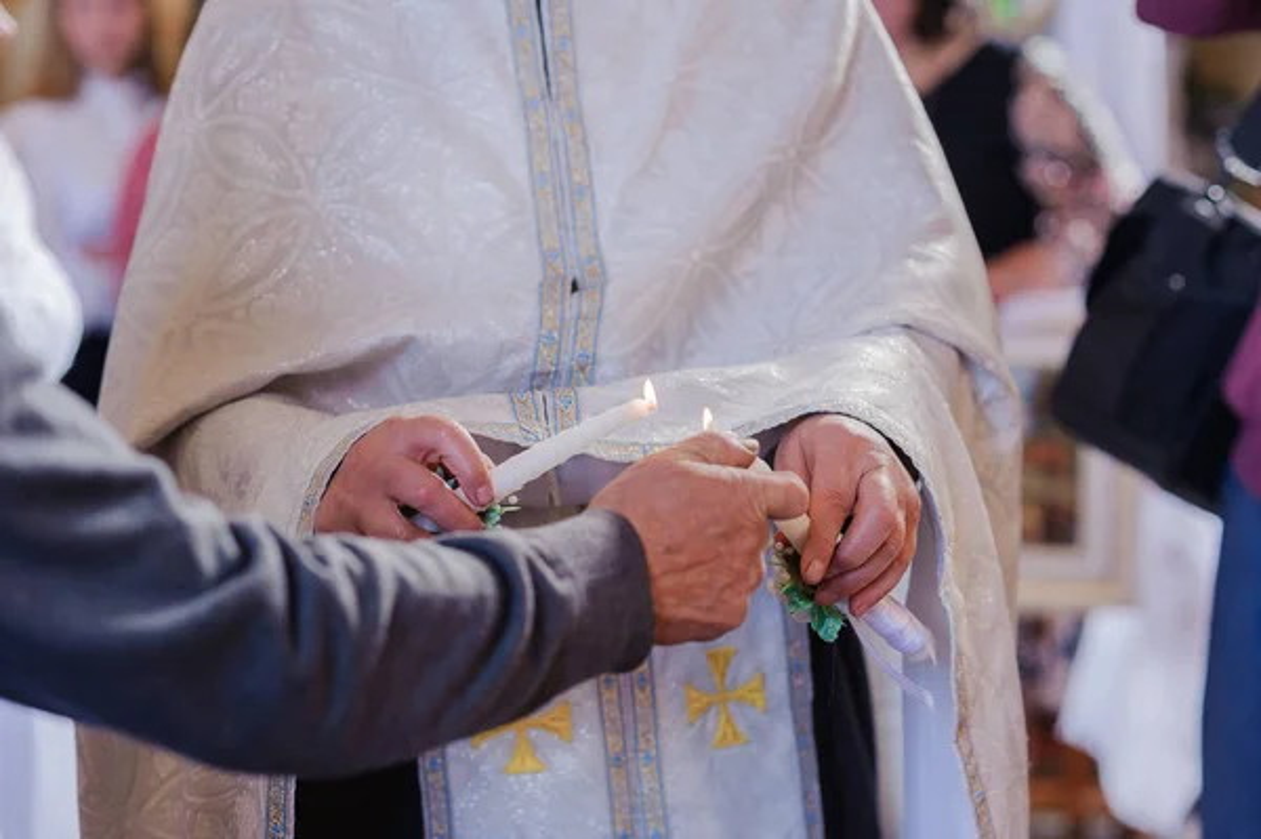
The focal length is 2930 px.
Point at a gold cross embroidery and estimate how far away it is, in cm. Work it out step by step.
Location: (726, 699)
Endpoints: (724, 747), (728, 648)
Apparent size = sqrt((728 - 724)^2 + (747 - 648)^2) = 99 px
Actual size ≈ 6.1 cm
Distance from the camera = focal length * actual size / apparent size = 2930 * 6.1 / 99 = 180.5 cm
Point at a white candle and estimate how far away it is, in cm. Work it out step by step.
Location: (879, 612)
Endpoints: (703, 415), (929, 659)
Apparent size = sqrt((929 - 703)^2 + (659 - 415)^2) = 333 px
Actual size ≈ 18.9 cm
Distance from the camera = focal length * actual size / apparent size = 2930 * 18.9 / 333 = 166.3 cm
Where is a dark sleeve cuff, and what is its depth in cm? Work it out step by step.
Location: (604, 587)
Endpoints: (581, 516), (631, 669)
Apparent size = sqrt((631 - 581)^2 + (669 - 516)^2) = 161 px
Actual size ≈ 8.2 cm
Distance from the camera = focal length * actual size / apparent size = 2930 * 8.2 / 161 = 149.2 cm
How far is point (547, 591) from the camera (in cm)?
145.1
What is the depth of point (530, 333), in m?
1.801
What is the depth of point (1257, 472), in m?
2.181
